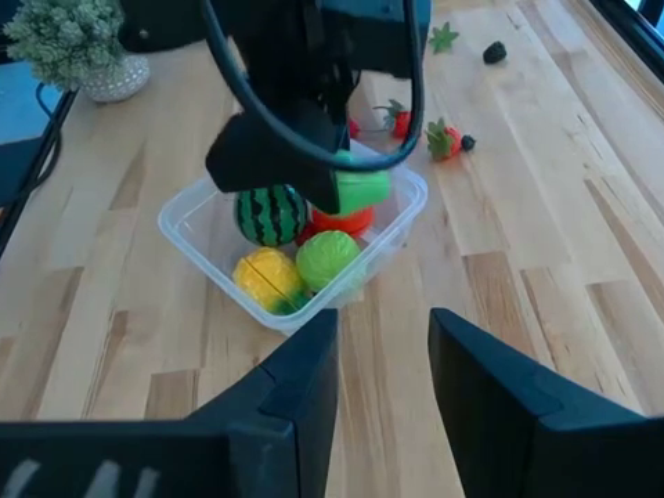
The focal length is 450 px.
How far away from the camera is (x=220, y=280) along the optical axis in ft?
1.146

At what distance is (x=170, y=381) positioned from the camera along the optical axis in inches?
14.38

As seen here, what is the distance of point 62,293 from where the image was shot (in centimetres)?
43.6

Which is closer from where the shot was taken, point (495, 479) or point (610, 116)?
point (495, 479)

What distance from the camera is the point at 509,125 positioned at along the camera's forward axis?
494 mm

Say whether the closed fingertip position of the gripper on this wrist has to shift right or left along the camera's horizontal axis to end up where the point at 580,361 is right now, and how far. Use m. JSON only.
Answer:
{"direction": "right", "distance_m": 0.169}

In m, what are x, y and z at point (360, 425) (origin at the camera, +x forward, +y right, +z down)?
(0.324, 0.020, 0.125)

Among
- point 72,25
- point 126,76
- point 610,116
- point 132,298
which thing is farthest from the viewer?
point 126,76

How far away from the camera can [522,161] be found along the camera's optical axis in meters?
0.458

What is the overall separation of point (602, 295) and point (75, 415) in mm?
426

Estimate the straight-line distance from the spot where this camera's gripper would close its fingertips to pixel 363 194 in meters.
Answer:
0.225

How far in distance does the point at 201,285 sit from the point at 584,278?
1.085 ft

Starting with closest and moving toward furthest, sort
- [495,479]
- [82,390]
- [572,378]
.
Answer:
[495,479], [572,378], [82,390]

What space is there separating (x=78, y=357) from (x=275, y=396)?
389 mm

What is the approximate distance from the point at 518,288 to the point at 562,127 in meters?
0.217

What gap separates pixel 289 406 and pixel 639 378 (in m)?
0.346

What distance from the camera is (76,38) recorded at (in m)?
0.537

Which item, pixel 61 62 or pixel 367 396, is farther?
pixel 61 62

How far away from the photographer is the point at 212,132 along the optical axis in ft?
1.845

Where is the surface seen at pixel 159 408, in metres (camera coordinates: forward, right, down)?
(0.353, -0.131, 0.122)

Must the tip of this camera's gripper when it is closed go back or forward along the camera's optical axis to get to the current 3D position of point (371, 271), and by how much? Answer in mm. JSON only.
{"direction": "forward", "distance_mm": 266}

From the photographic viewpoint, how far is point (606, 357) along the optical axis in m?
0.328

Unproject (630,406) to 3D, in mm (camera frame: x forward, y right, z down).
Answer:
(306, 207, 109)

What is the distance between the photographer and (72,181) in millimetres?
537

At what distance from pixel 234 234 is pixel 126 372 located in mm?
151

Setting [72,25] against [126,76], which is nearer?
[72,25]

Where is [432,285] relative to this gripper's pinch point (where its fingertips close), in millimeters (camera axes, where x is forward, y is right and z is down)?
(275, 70, 12)
